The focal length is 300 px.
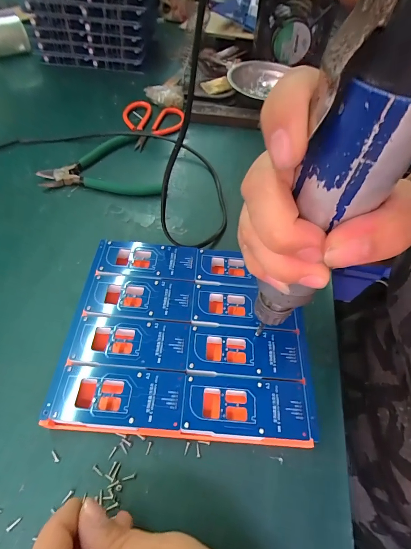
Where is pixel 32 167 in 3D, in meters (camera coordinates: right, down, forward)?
(-0.221, -0.136, 0.383)

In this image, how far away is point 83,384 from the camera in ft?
0.709

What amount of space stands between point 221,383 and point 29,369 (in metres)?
0.153

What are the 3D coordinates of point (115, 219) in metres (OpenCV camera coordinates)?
(-0.102, -0.063, 0.341)

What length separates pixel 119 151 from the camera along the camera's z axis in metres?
0.411

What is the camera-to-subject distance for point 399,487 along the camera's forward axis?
0.215 meters

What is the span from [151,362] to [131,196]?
0.215 m

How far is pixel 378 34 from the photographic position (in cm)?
8.2

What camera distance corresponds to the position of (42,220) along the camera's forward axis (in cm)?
33.0

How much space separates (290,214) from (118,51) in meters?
0.601

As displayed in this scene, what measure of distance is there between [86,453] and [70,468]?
1.2 centimetres

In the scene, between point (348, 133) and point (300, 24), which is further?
point (300, 24)

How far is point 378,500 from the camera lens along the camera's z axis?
9.62 inches

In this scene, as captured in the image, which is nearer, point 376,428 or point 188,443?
point 188,443

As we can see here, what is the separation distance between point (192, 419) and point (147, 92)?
49.8 centimetres

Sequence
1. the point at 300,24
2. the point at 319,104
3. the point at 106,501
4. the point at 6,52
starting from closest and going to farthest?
the point at 319,104
the point at 106,501
the point at 300,24
the point at 6,52

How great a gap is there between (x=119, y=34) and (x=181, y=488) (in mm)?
659

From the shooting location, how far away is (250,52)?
0.611 m

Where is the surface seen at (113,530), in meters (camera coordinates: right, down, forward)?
(-0.045, 0.126, 0.149)

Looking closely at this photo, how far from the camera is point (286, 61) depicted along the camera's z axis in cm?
54.0

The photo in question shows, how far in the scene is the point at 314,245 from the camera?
0.411ft

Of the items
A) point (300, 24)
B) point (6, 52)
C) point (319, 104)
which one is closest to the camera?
point (319, 104)

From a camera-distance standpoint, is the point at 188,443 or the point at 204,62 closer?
the point at 188,443
